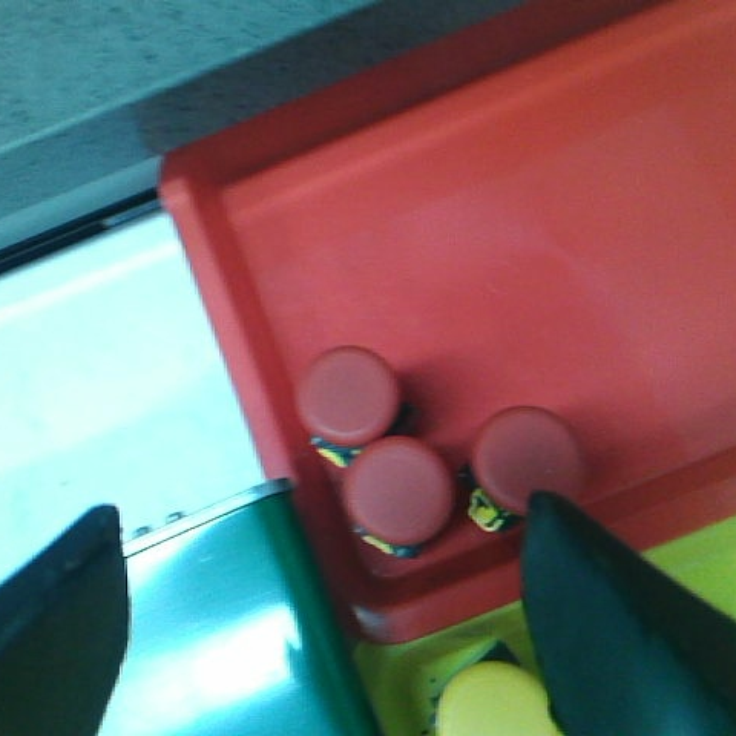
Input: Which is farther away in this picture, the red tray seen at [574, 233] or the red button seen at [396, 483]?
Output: The red tray is more distant.
